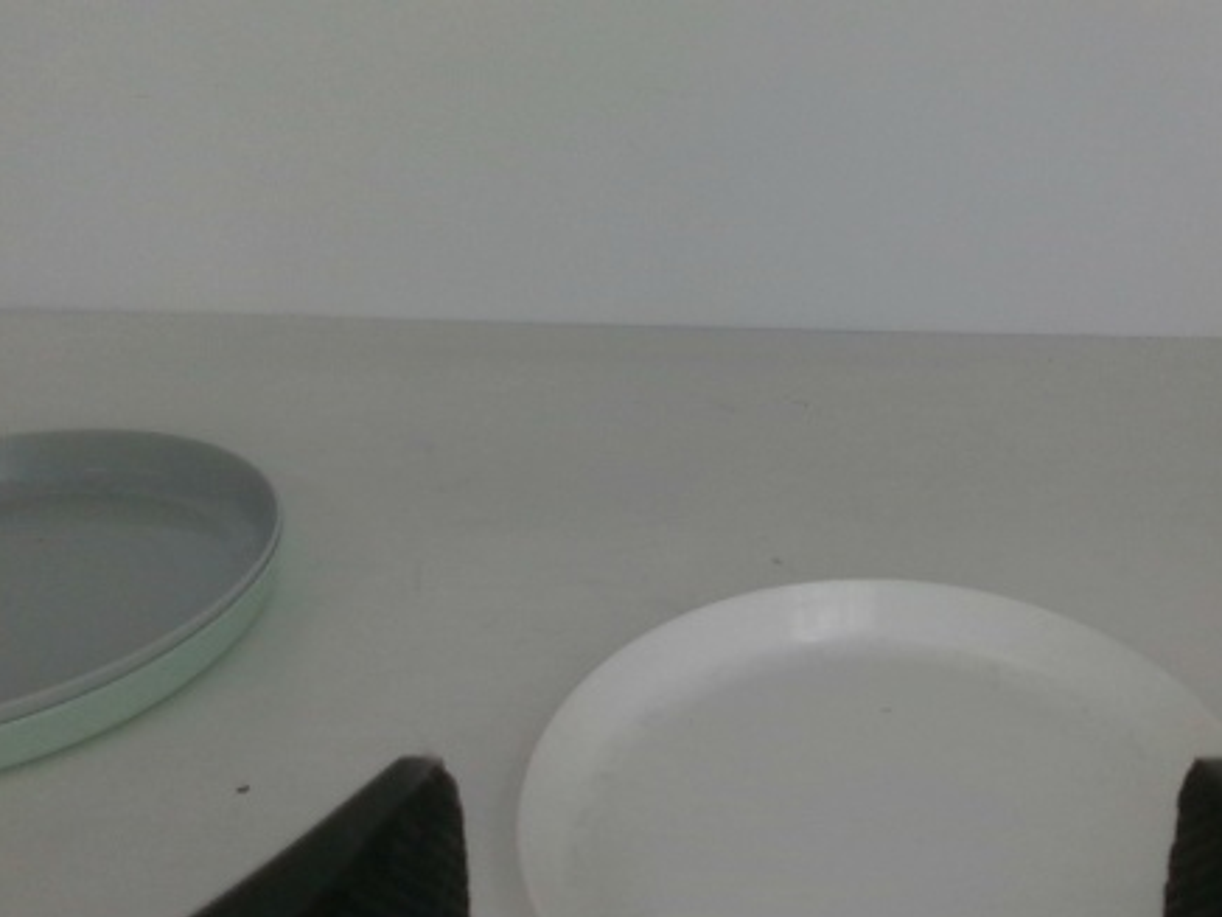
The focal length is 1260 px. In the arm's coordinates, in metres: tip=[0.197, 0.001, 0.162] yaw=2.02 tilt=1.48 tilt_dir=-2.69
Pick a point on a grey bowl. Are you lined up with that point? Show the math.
Grey bowl: at (43, 573)
Spot straight below the gripper: below the picture
Gap right in the picture ~ -0.262 m
Gap up in the picture ~ 0.299 m
Picture right, in the arm's axes = (cos(yaw), sin(yaw)) = (cos(2.02), sin(2.02)) = (-0.434, 0.901)
Picture up, in the arm's axes = (-sin(yaw), cos(yaw)) = (-0.901, -0.434)
Move = gap right * picture right + gap up * picture up = -0.262 * (-0.434, 0.901) + 0.299 * (-0.901, -0.434) = (-0.156, -0.366) m
Goal = tip + move = (0.197, 0.001) + (-0.156, -0.366) = (0.041, -0.365) m
Distance to move = sqrt((-0.156)**2 + (-0.366)**2) = 0.398 m
Lined up (within 0.02 m)? 0.398 >= 0.02, so no
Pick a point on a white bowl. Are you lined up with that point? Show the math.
White bowl: at (873, 786)
Spot straight below the gripper: below the picture
Gap right in the picture ~ 0.021 m
Gap up in the picture ~ 0.185 m
Picture right, in the arm's axes = (cos(yaw), sin(yaw)) = (cos(2.02), sin(2.02)) = (-0.434, 0.901)
Picture up, in the arm's axes = (-sin(yaw), cos(yaw)) = (-0.901, -0.434)
Move = gap right * picture right + gap up * picture up = 0.021 * (-0.434, 0.901) + 0.185 * (-0.901, -0.434) = (-0.176, -0.061) m
Goal = tip + move = (0.197, 0.001) + (-0.176, -0.061) = (0.021, -0.060) m
Distance to move = sqrt((-0.176)**2 + (-0.061)**2) = 0.186 m
Lined up (within 0.02 m)? 0.186 >= 0.02, so no
